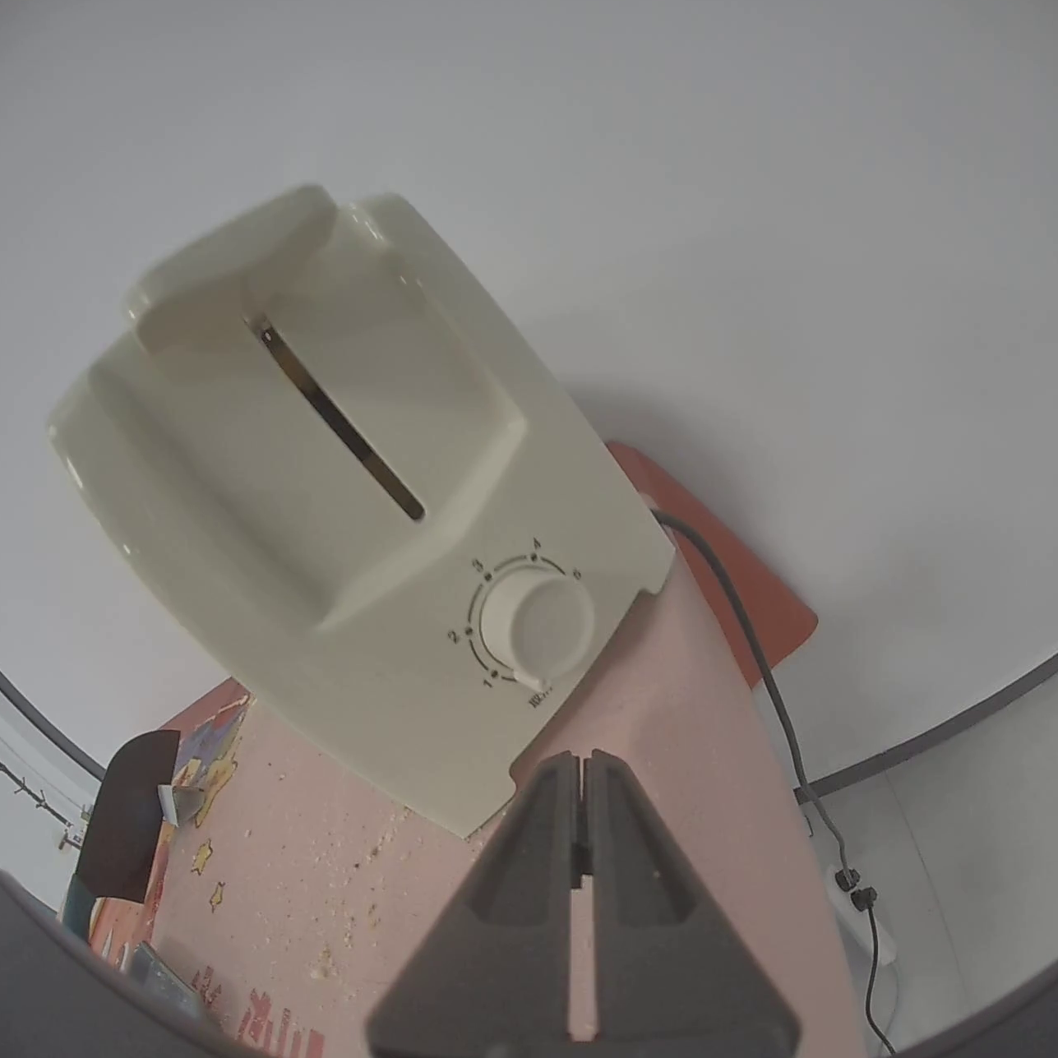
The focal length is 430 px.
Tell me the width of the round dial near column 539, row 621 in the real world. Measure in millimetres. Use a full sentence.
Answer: A grasp on the round dial near column 539, row 621 requires a jaw opening of about 33 mm.
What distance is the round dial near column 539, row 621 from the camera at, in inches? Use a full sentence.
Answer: In this image, the depth of the round dial near column 539, row 621 is roughly 4.3 in.
